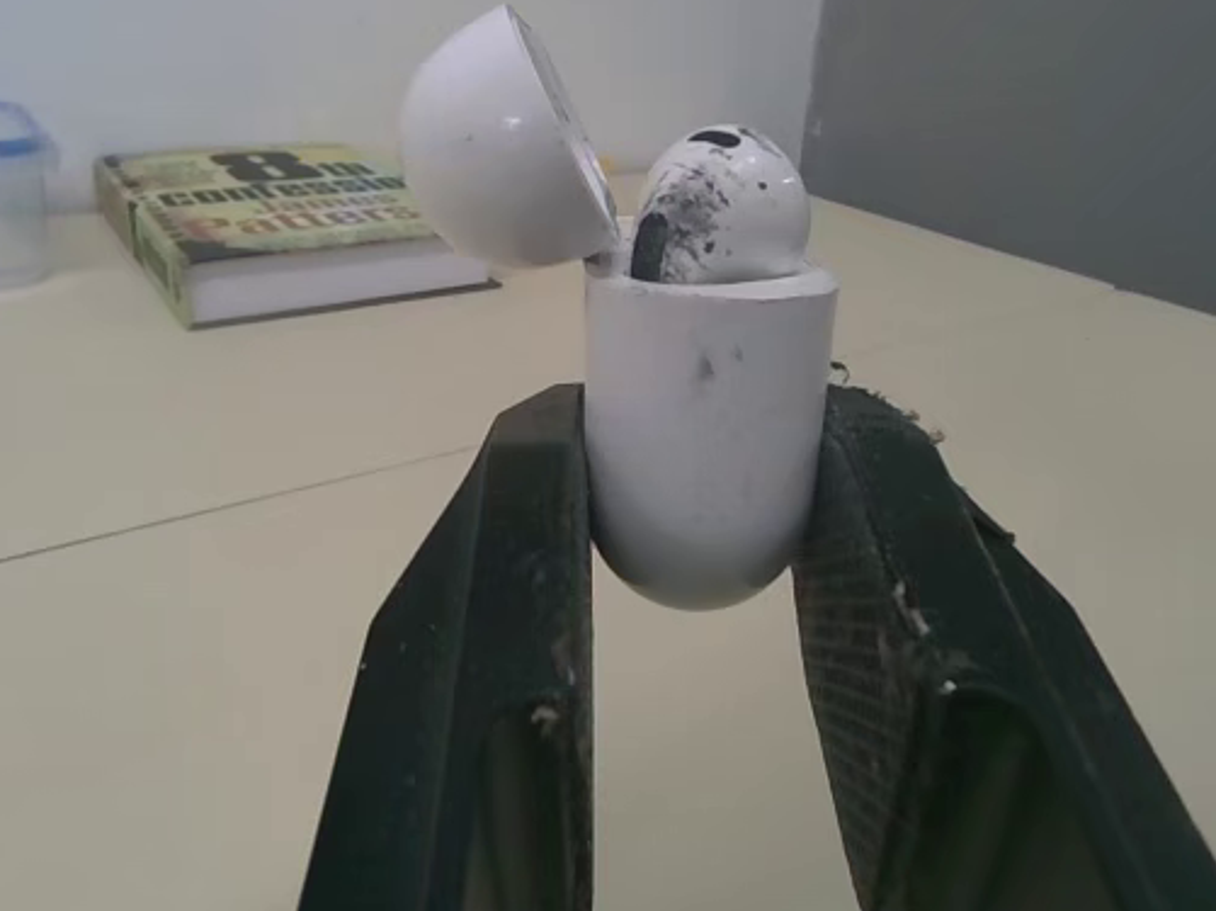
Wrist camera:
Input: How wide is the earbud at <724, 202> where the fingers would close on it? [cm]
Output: 1.3
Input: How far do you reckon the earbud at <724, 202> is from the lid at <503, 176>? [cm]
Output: 1.7
